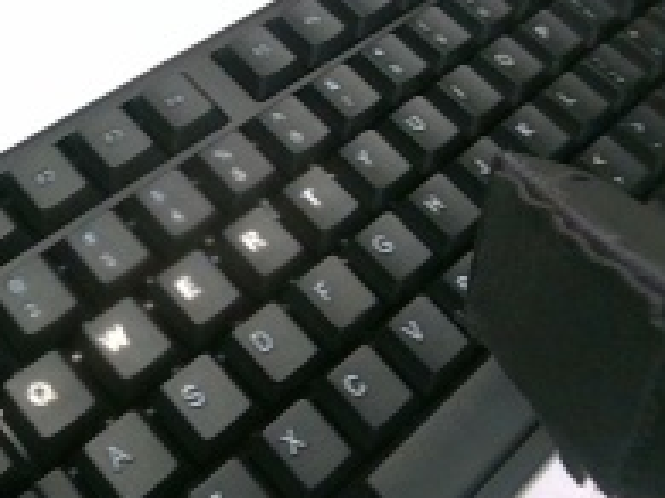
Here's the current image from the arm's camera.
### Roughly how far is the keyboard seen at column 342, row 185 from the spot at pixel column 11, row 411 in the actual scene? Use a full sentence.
Measured in 3D, the distance from the keyboard seen at column 342, row 185 to the spot at pixel column 11, row 411 is 0.09 meters.

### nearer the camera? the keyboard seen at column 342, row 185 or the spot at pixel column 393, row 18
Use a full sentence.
In the depth comparison of the keyboard seen at column 342, row 185 and the spot at pixel column 393, row 18, the closer one is the keyboard seen at column 342, row 185.

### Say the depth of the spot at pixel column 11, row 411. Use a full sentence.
The camera's distance to the spot at pixel column 11, row 411 comes out to 0.13 meters.

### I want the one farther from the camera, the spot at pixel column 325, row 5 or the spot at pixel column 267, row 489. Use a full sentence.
In terms of distance to the camera, between the spot at pixel column 325, row 5 and the spot at pixel column 267, row 489 the larger belongs to the spot at pixel column 325, row 5.

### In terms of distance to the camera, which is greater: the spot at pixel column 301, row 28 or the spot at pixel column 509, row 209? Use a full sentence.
Comparing how far the spot at pixel column 301, row 28 and the spot at pixel column 509, row 209 are from the camera, the farther is the spot at pixel column 301, row 28.

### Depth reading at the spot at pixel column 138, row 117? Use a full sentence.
The range from the camera to the spot at pixel column 138, row 117 is 0.18 meters.

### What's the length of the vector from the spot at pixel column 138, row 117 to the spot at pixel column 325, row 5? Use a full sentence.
The vector from the spot at pixel column 138, row 117 to the spot at pixel column 325, row 5 has a length of 0.07 meters.

